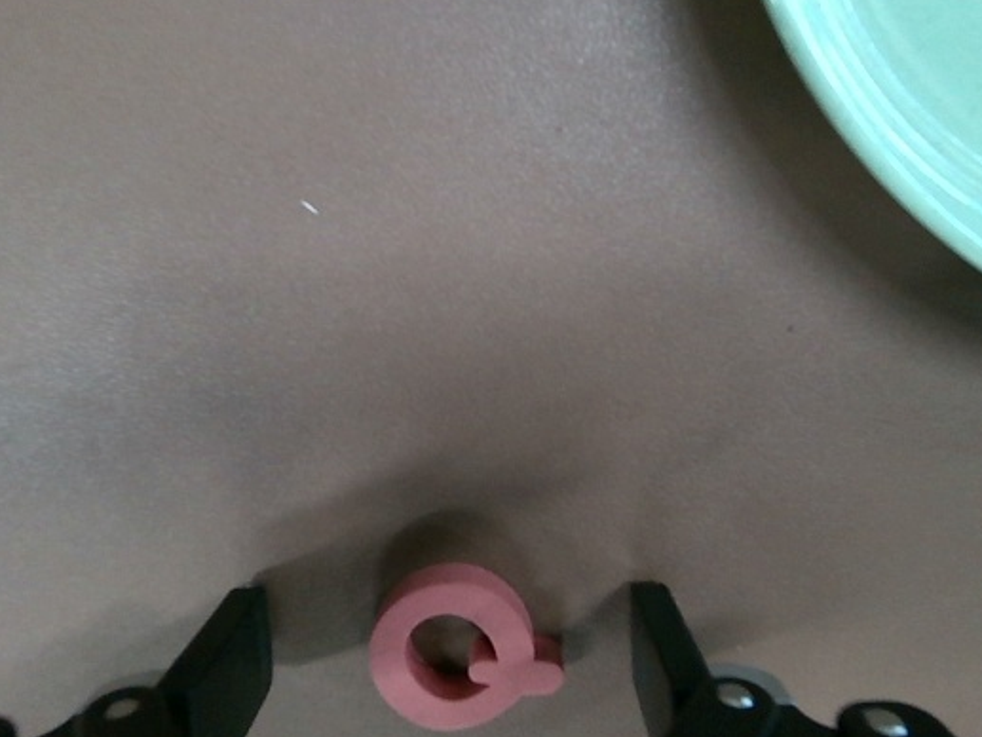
<question>What horizontal-and-vertical displacement aligns the gripper with the mint green plate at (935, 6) (mm)? Tell me briefly.</question>
<answer>Just 85 mm right and 120 mm up.</answer>
